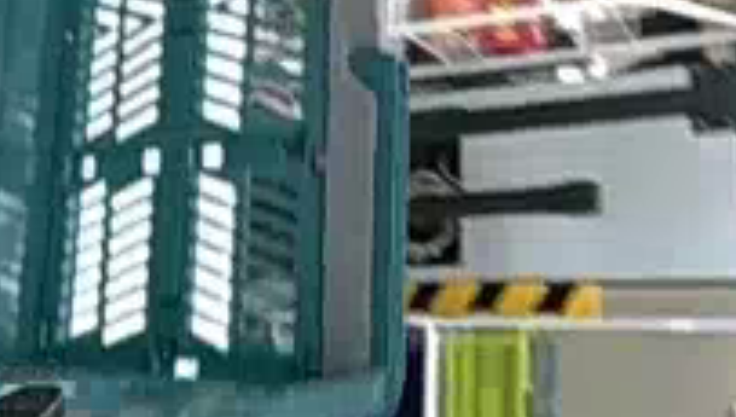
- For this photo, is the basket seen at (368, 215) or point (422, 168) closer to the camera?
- The basket seen at (368, 215), I think.
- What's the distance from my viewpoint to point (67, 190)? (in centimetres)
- Depth: 49.8 cm.
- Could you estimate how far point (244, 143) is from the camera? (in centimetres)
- 43.5 cm from the camera.
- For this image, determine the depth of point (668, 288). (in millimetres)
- 2005 mm or so.
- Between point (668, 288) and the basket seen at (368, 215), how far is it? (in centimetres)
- About 179.7 cm, straight-line.
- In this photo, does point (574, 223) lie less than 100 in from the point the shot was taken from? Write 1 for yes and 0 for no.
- 1
